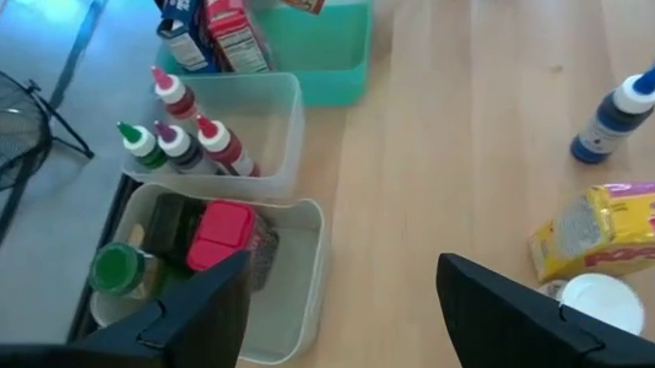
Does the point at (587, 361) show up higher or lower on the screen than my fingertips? lower
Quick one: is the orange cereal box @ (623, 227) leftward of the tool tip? no
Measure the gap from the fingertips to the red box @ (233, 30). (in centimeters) 36.7 cm
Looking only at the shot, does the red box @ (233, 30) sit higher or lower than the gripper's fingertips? higher
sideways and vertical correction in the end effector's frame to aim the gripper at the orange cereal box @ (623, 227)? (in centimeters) 18.6 cm to the right, 4.4 cm down
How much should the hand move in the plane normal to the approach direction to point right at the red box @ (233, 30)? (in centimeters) 8.7 cm to the left, 8.1 cm up
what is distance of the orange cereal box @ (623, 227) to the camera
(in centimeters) 24.4 cm
